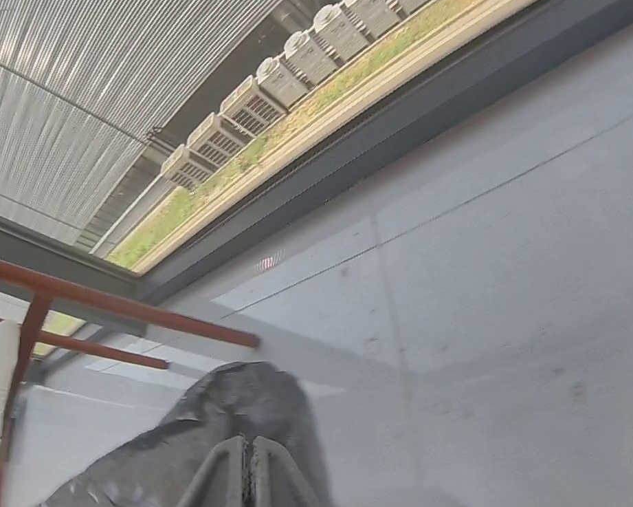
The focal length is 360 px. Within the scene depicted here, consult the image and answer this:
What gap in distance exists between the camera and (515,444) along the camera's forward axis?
0.339 metres

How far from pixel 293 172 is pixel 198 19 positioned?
0.330 metres

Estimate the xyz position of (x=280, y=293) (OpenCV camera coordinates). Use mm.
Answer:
(-68, 75, 669)

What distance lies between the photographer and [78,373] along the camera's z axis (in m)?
1.325

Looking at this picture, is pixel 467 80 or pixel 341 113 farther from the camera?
pixel 341 113

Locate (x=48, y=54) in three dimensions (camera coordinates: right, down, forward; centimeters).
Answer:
(-43.3, -34.2, 44.7)

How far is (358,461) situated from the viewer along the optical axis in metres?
0.441

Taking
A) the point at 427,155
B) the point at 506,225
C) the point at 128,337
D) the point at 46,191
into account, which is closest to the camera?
the point at 506,225

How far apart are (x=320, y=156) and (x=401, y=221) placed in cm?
20.7

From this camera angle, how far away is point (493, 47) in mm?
491

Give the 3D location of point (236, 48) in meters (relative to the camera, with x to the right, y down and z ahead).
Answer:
(-0.116, -0.323, 0.508)

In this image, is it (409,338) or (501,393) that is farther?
(409,338)

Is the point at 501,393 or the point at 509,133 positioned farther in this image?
the point at 509,133

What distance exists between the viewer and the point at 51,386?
1.577 meters

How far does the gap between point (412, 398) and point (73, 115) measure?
2.405ft

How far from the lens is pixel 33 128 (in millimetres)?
550

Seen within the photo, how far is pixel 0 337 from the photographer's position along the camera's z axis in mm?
337

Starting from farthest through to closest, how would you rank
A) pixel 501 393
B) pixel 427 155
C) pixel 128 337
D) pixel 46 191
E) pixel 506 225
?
1. pixel 128 337
2. pixel 46 191
3. pixel 427 155
4. pixel 506 225
5. pixel 501 393

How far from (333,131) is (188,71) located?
281 millimetres

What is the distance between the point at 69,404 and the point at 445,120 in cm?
173.3

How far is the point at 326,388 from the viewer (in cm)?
52.4

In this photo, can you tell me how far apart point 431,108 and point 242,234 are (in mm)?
438

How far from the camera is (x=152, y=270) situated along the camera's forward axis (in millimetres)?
966
